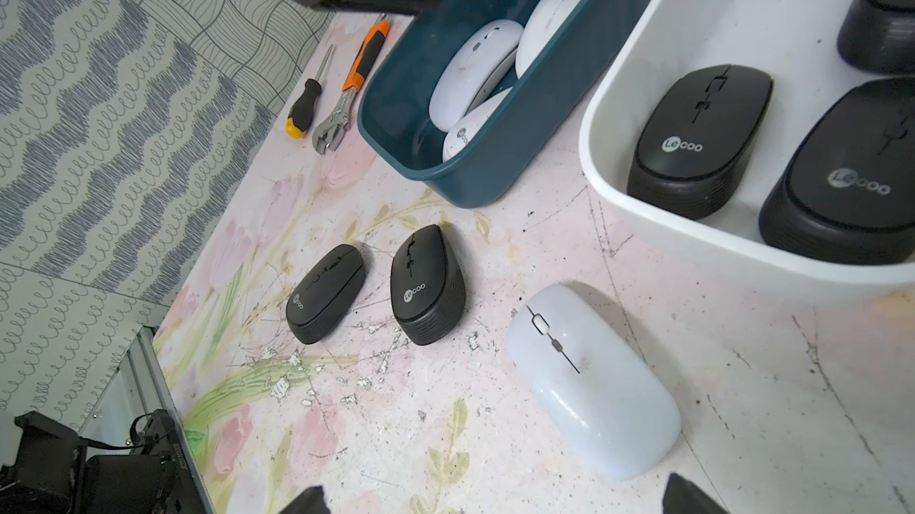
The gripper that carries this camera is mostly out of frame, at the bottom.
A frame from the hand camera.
what sideways move puts the gripper in line with the white mouse @ column 483, row 61 in centimeters?
left: 1.2
Tell me the gap between the fingertips and the white storage box @ column 769, row 32. Answer in centimeters. Digits only.
29.5
Would the hand remain short of the white mouse @ column 483, row 61 following a 20 cm forward move along its axis?
yes
Up-down offset from the TCP line to the white mouse @ column 483, row 61, per the wrist camera in centimeters?
up: 12.6
